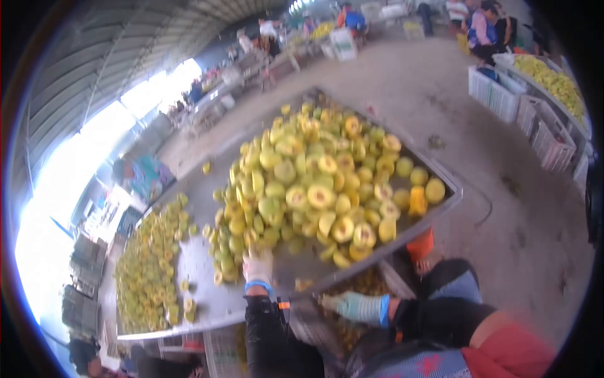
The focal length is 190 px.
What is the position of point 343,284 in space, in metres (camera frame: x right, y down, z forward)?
(0.171, 0.388, 0.826)

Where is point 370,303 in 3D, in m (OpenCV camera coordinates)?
(0.121, 0.197, 0.315)

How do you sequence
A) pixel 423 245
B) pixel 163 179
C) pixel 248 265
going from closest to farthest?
pixel 248 265 → pixel 423 245 → pixel 163 179

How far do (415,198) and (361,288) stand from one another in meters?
0.53

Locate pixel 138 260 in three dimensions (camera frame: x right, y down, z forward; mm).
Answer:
(-1029, 366, 802)

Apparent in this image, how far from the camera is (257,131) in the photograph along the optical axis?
1.20 metres

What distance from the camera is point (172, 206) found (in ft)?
3.68

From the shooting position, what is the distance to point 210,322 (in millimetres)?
500

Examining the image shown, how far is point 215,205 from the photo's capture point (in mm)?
914

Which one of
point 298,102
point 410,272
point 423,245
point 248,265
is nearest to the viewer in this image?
point 248,265

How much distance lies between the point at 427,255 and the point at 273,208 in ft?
2.43

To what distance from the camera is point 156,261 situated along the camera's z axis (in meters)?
0.83

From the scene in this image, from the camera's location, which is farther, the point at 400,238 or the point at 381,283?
the point at 381,283

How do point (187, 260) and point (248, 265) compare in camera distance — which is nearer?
point (248, 265)

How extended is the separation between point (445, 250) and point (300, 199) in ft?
2.51

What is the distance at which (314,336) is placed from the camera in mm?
570

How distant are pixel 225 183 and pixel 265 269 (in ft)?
2.29

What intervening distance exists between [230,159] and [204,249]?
0.60 meters

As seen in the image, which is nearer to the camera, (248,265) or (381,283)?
(248,265)

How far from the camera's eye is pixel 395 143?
0.56 metres

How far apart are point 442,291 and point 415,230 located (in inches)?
6.38

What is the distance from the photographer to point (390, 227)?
42.2 cm

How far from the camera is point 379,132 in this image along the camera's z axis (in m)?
0.61
